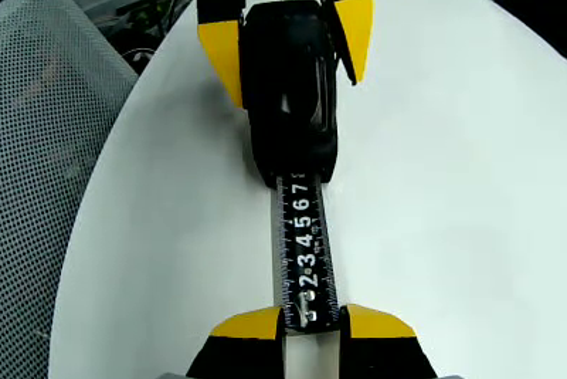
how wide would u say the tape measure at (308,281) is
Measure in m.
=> 0.023 m
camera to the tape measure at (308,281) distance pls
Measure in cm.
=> 12.3 cm
